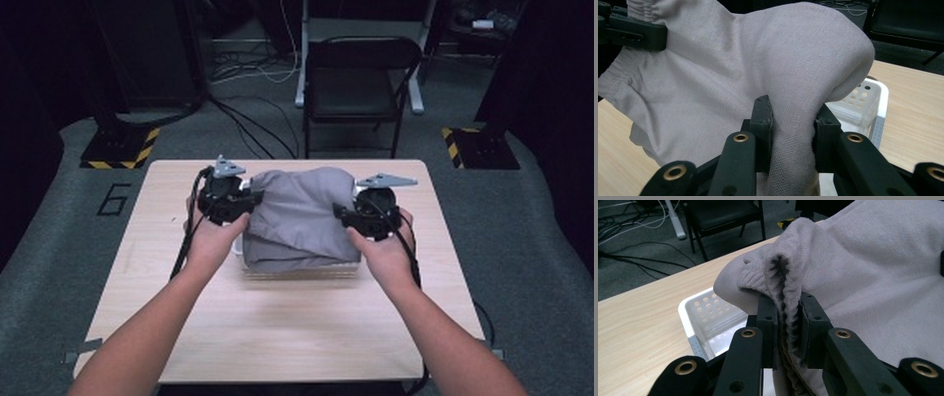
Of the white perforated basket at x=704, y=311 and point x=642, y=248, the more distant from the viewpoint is point x=642, y=248.
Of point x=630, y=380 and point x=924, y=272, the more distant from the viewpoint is point x=630, y=380.
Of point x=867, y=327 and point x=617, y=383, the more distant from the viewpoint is point x=617, y=383.
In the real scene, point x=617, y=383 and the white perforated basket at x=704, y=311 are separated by 16.8 cm, point to point.
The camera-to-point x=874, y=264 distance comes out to 14.3 cm.
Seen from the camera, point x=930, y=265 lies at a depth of 15.1 cm.
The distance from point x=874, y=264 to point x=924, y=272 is 5.2 cm.
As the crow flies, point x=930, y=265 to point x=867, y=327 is 8.6 cm.
